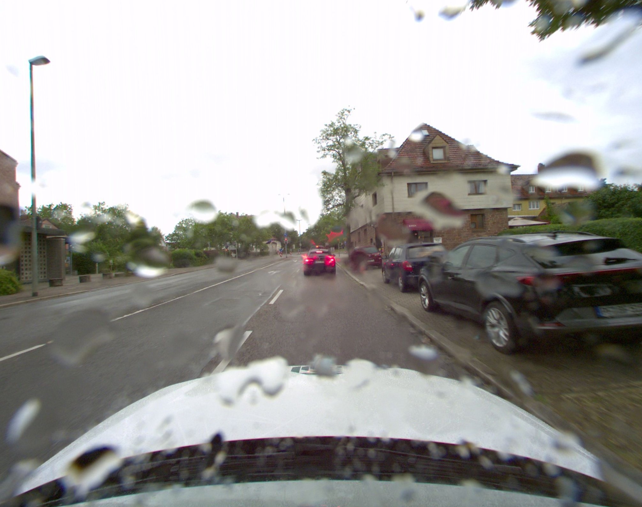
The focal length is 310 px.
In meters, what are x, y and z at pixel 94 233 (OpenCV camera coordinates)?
(-38.23, -3.35, 51.20)

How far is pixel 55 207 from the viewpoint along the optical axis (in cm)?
6818

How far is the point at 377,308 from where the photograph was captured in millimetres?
7679

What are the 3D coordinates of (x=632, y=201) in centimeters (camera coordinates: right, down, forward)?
(2077, -348, 2125)

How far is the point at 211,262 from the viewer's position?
139ft

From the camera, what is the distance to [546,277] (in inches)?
140

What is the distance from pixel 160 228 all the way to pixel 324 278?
179 ft

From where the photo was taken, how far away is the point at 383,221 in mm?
23781

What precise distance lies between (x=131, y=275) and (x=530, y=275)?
1036 inches

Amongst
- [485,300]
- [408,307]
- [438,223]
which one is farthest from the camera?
[438,223]

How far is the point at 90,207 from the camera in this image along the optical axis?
6528 cm

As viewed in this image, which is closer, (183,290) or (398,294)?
(398,294)

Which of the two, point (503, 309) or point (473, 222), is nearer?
point (503, 309)

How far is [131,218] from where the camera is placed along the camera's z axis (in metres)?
68.5

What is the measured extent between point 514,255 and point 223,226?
74.9 metres

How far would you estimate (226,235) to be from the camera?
244 feet

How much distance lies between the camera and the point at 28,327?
20.9 ft

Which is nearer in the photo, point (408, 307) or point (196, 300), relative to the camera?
point (408, 307)

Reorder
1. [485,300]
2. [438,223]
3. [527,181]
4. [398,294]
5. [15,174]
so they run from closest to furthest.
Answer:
[485,300] < [398,294] < [438,223] < [15,174] < [527,181]

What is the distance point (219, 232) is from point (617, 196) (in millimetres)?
70072

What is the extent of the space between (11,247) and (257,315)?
24100 millimetres

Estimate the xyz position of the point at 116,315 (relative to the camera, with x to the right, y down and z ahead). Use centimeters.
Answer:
(-490, 146, 729)

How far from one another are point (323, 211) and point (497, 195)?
1353 centimetres
